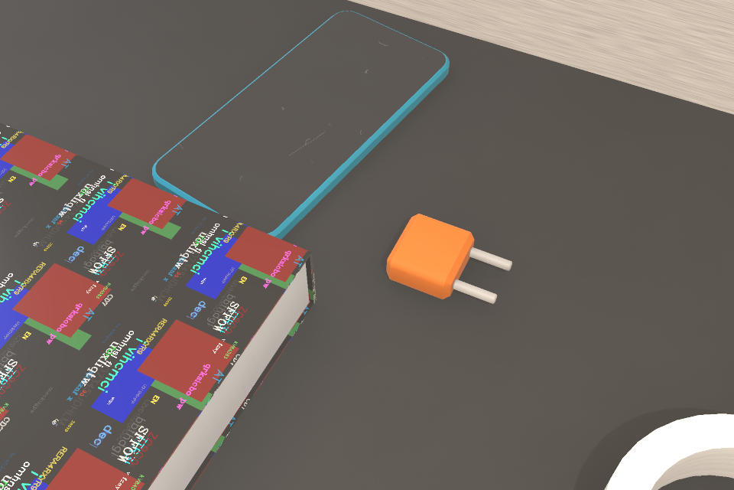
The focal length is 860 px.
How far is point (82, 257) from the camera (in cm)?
34.0
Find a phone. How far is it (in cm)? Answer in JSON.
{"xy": [302, 123], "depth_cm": 42.5}
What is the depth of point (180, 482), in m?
0.312
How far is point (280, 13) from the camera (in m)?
0.491
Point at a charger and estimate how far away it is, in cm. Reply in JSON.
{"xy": [437, 259], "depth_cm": 36.5}
